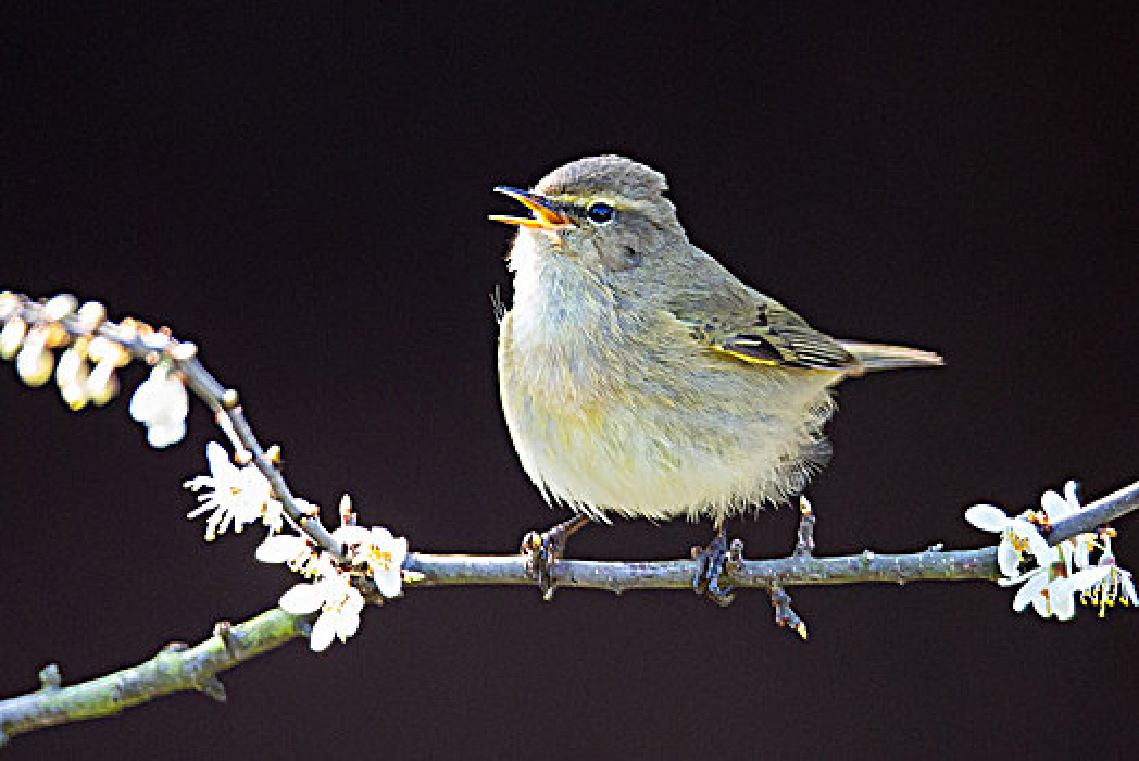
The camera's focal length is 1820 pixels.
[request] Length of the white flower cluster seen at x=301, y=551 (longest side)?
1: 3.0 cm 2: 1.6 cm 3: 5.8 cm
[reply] 1
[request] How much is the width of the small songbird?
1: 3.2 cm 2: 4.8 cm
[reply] 2
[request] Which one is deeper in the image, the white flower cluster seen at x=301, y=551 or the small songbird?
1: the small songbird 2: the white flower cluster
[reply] 1
